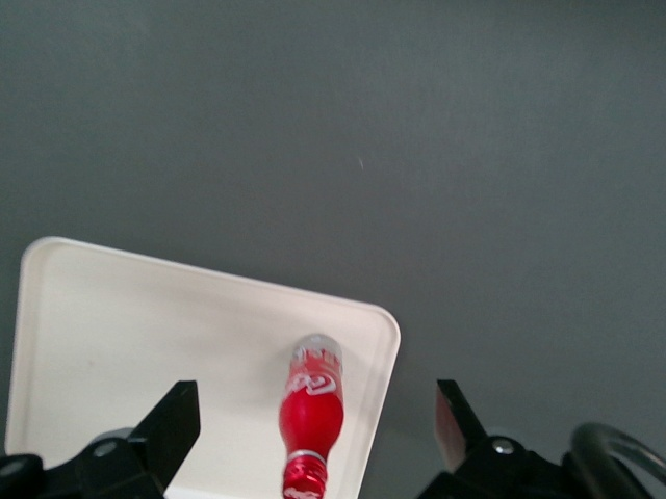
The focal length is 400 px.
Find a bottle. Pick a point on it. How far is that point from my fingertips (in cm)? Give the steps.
Where the fingertips would meet: pixel (312, 387), depth: about 15.5 cm
Bottle: pixel (310, 411), depth: about 27.9 cm
Forward = object depth - fingertip depth = 27.9 - 15.5 = 12.4 cm
Right of the fingertips: about -0.9 cm
Down from the fingertips: about 5.9 cm
Distance = sqrt(forward^2 + right^2 + down^2) = sqrt(12.4^2 + (-0.9)^2 + 5.9^2) = 13.8 cm
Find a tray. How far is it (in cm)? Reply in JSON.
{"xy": [135, 343], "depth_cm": 41.1}
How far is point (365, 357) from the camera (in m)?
0.425
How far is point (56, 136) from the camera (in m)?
0.376
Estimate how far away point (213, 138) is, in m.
0.382
